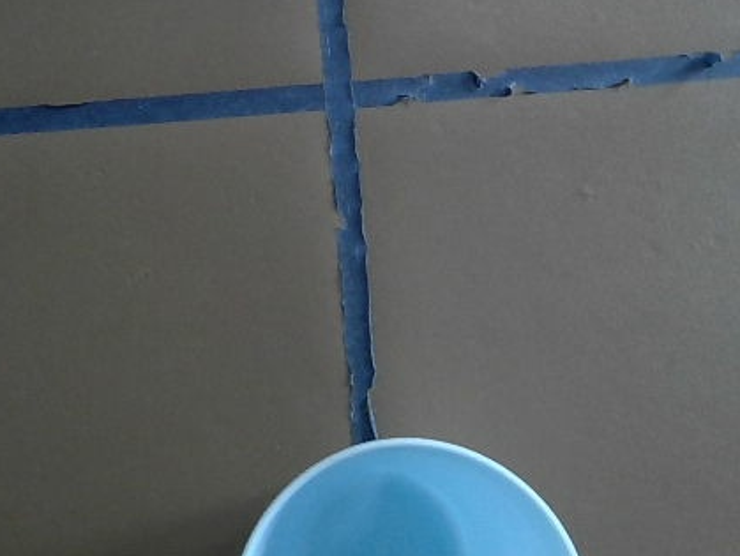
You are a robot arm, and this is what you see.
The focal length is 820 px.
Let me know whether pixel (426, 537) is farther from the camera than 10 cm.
yep
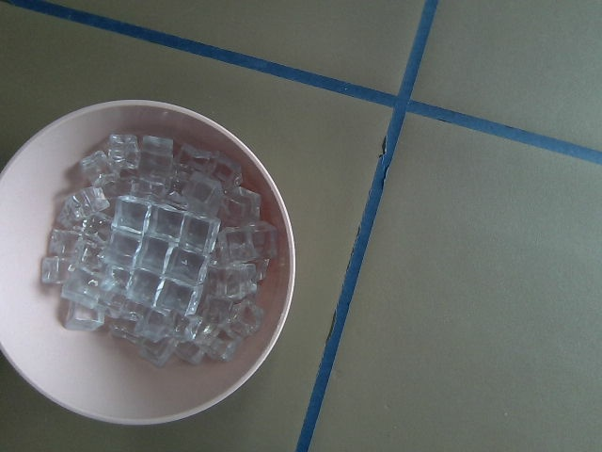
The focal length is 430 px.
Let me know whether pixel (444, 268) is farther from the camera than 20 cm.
yep
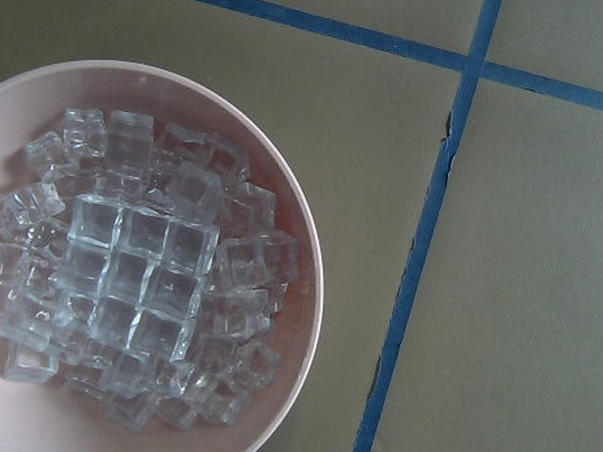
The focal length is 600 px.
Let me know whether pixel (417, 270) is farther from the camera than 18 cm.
yep
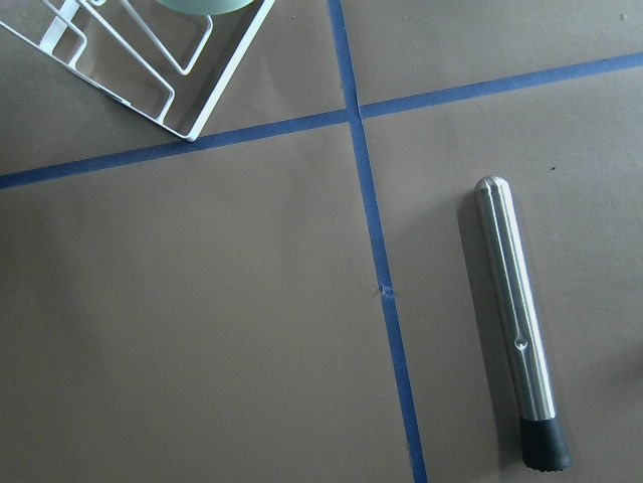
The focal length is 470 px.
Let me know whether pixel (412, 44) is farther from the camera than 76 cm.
nope
